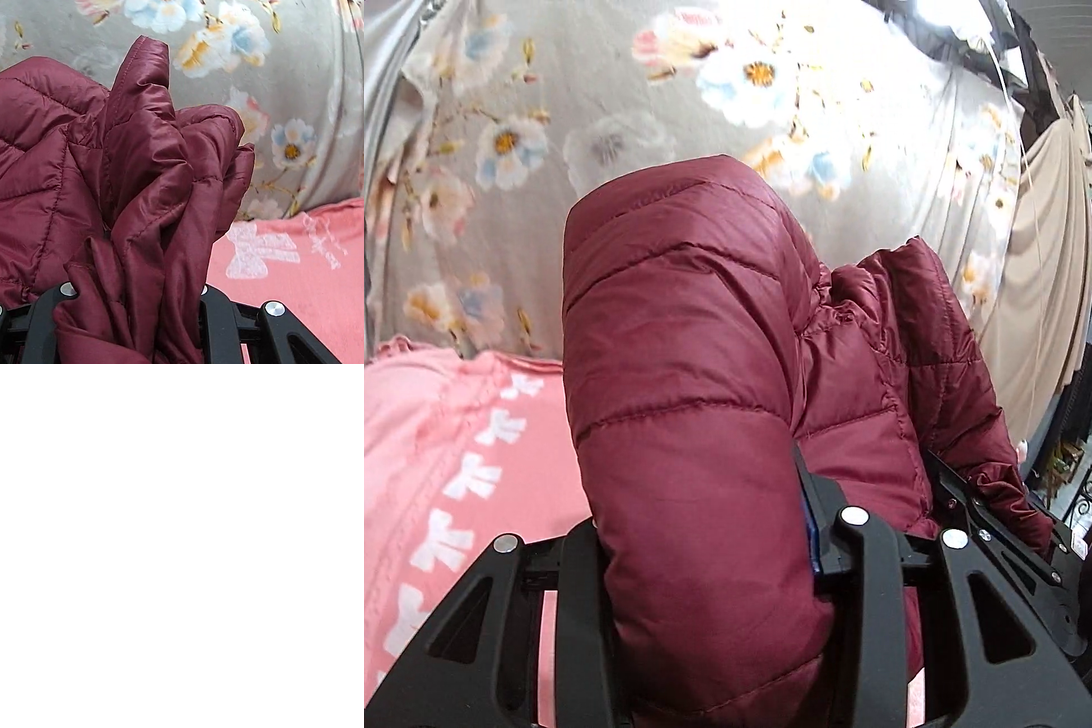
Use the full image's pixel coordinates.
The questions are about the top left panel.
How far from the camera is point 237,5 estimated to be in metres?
0.616

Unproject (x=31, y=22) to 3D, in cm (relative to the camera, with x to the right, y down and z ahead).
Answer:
(-44.4, -51.0, 58.7)

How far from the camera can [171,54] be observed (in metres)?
0.637

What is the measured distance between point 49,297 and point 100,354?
3.0 cm

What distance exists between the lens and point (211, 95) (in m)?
0.687

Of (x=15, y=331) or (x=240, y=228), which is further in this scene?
(x=240, y=228)

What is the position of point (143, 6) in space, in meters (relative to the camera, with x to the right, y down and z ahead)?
(-0.082, -0.489, 0.589)

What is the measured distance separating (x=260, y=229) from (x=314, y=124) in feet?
1.217

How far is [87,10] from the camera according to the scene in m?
0.581

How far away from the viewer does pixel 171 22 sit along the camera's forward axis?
612 millimetres

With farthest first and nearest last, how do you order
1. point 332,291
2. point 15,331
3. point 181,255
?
point 332,291 > point 181,255 > point 15,331

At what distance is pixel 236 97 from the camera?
0.698 metres

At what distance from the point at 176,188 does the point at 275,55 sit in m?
0.743

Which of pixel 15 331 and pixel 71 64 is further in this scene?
pixel 71 64

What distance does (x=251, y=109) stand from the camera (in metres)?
0.714

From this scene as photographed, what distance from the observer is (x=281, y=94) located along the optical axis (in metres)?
0.701

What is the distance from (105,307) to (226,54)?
72.5 cm
